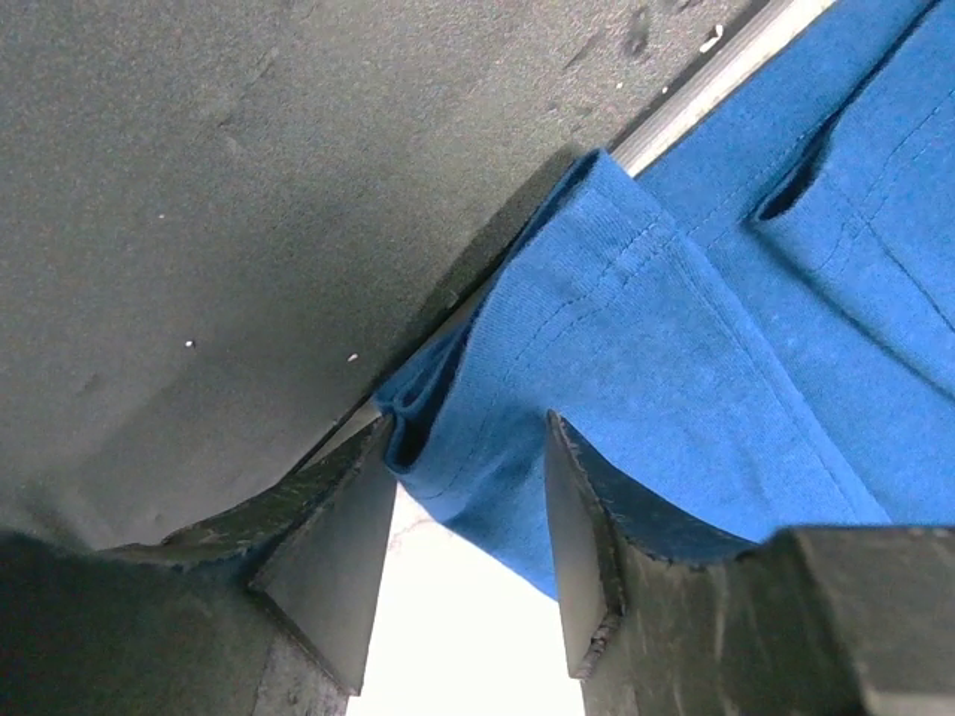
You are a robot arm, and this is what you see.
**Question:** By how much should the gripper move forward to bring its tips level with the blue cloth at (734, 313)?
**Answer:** approximately 1.7 centimeters

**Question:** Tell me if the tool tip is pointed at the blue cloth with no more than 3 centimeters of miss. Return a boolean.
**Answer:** false

